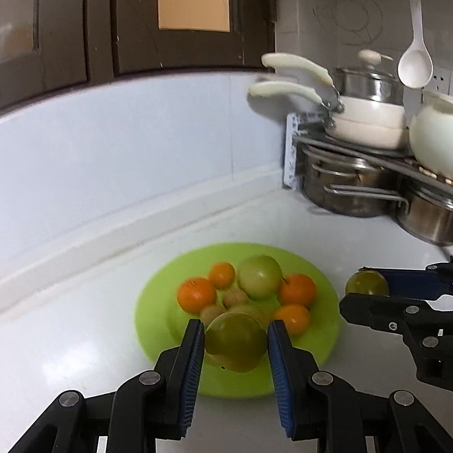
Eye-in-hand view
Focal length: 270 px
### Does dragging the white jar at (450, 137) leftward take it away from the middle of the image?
no

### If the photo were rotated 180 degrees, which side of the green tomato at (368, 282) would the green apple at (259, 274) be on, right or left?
right

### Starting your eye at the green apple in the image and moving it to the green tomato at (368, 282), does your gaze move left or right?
right

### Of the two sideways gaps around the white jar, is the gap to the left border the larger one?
yes

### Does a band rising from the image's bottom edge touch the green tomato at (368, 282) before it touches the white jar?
yes

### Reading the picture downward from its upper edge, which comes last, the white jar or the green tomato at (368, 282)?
the green tomato

